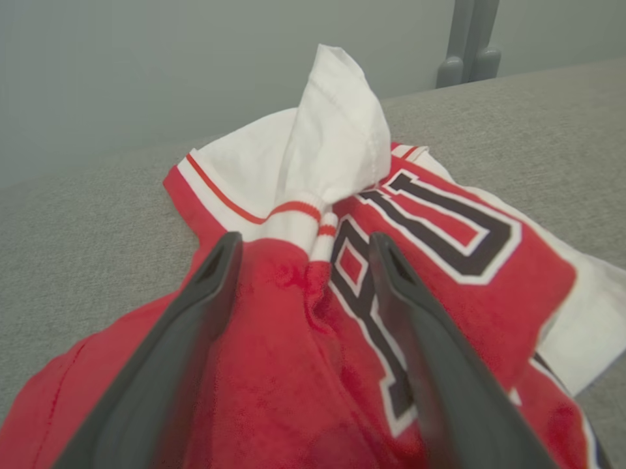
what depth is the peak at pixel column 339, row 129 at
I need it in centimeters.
It's roughly 14 cm from the lens.

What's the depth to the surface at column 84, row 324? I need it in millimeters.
152 mm or so.

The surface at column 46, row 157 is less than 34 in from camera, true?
Yes.

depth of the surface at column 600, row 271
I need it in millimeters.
Depth: 130 mm.

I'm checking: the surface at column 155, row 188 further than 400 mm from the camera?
No.

